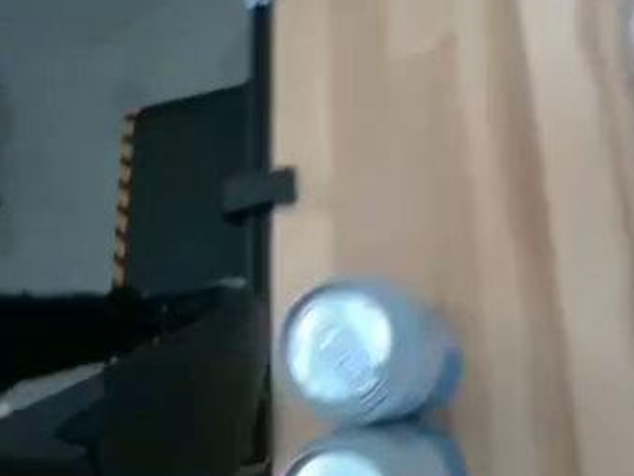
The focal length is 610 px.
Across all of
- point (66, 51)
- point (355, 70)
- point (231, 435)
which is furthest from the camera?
point (66, 51)

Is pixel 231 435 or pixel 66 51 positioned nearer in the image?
pixel 231 435

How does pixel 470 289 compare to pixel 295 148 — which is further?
pixel 295 148

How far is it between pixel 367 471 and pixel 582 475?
0.145m

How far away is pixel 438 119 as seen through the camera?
39.7 centimetres

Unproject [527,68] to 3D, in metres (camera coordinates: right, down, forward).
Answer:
(0.138, -0.110, 0.379)

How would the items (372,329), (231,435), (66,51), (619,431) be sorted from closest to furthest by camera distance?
(231,435) → (372,329) → (619,431) → (66,51)

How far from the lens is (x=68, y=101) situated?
1.809m

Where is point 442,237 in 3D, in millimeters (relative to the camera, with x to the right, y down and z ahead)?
(80, -1, 377)

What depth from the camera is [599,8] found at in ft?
1.211

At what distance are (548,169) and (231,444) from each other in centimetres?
31.5

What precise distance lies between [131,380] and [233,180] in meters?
0.372

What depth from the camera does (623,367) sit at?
12.50 inches

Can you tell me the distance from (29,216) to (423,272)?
1609 mm

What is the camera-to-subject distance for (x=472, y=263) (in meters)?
0.365

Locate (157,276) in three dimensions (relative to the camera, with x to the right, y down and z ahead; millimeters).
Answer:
(-363, 88, 1503)

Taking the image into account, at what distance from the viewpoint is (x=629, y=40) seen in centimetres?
35.6

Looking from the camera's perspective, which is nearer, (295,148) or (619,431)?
(619,431)

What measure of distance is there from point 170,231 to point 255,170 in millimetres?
1125

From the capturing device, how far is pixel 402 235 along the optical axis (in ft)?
1.274

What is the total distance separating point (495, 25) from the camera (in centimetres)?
39.6

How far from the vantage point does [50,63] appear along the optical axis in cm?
188.2

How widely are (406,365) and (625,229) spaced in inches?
6.66
